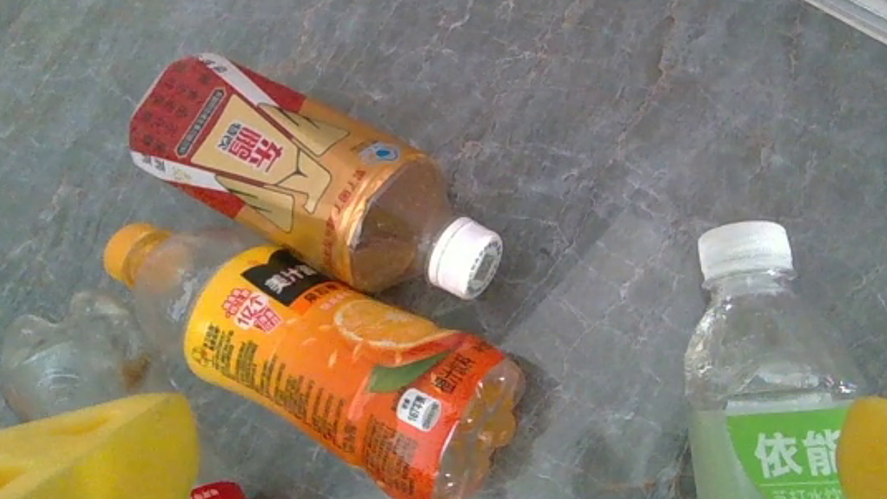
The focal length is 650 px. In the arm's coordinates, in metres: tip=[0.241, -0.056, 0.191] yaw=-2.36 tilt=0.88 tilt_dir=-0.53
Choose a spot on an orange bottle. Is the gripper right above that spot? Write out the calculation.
Orange bottle: at (411, 398)
Where the gripper would land: (655, 436)
Error right in the image ≈ -0.073 m
Error up in the image ≈ 0.012 m
Image right, in the arm's axes = (cos(yaw), sin(yaw)) = (cos(-2.36), sin(-2.36)) = (-0.710, -0.704)
Image up, in the arm's axes = (-sin(yaw), cos(yaw)) = (0.704, -0.710)
Move = error right × image right + error up × image up = -0.073 × (-0.710, -0.704) + 0.012 × (0.704, -0.710) = (0.060, 0.043) m
Target = tip + move = (0.241, -0.056) + (0.060, 0.043) = (0.301, -0.013) m
Distance to move = √(0.060² + 0.043²) = 0.074 m
Lined up (within 0.02 m)? 0.074 ≥ 0.02, so no
